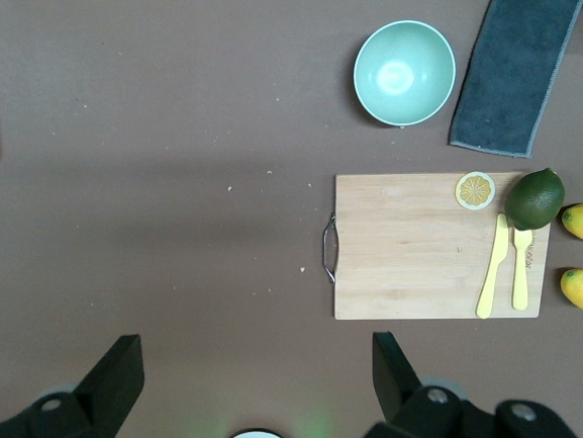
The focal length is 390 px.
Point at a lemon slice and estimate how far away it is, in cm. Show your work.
Location: (476, 187)
Endpoints: (456, 190), (494, 190)
Size in pixels = 494 - 456 = 38 px
Real size ≈ 5.7 cm
Depth = focal length · real size / size in pixels = 390 · 5.7 / 38 = 58.5 cm
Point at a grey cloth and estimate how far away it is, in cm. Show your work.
Location: (531, 13)
Endpoints: (474, 50), (553, 78)
Size in pixels = √((553 - 474)² + (78 - 50)²) = 84 px
Real size ≈ 12.3 cm
Depth = focal length · real size / size in pixels = 390 · 12.3 / 84 = 57.1 cm
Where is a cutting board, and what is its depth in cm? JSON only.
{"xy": [413, 250], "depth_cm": 60.3}
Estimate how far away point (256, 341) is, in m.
0.656
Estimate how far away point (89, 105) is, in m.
0.580
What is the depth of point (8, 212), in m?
0.619
